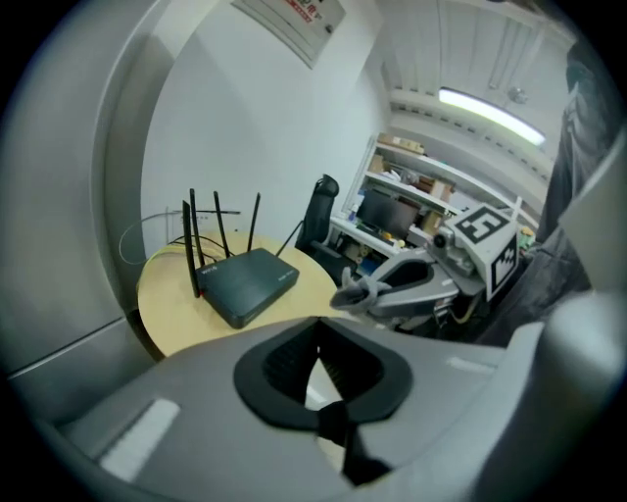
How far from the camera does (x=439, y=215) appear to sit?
155.3 centimetres

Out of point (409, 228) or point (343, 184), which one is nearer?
point (409, 228)

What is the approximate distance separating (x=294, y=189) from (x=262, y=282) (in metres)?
0.693

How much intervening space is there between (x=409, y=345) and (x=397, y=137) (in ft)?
7.530

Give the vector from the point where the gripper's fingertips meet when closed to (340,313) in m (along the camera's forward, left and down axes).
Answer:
(0.306, -0.064, 0.134)

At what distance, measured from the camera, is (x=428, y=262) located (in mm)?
160

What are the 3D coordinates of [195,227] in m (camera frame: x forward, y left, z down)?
(0.264, 0.258, -0.047)

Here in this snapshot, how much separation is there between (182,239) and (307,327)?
569mm

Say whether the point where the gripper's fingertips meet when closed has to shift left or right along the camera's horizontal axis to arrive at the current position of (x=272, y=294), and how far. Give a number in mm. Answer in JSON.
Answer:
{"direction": "left", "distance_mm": 110}

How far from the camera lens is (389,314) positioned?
0.145 meters

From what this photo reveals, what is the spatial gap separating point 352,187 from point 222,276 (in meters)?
2.012

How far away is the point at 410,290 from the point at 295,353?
0.130 meters

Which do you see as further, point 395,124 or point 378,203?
point 395,124

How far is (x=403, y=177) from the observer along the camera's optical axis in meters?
1.839

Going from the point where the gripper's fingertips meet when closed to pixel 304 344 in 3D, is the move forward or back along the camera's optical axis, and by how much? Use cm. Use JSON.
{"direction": "back", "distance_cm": 2.3}

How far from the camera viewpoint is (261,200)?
2.300ft

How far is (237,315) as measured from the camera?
0.804 ft

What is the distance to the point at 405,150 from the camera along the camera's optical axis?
1517mm

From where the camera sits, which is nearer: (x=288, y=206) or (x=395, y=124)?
(x=288, y=206)

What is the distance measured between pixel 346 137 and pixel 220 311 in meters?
1.505

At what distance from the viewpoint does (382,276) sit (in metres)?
0.174

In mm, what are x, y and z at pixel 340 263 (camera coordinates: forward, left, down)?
(1337, -222, 121)

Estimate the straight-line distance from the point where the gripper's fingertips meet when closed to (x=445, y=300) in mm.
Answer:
127

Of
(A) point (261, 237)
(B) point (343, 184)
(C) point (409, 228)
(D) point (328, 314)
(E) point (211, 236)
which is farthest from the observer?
(B) point (343, 184)

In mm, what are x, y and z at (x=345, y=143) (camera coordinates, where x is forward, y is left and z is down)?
(1164, -265, -970)

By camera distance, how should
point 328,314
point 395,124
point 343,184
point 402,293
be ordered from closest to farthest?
point 402,293
point 328,314
point 343,184
point 395,124

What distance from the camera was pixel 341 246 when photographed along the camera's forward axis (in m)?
2.034
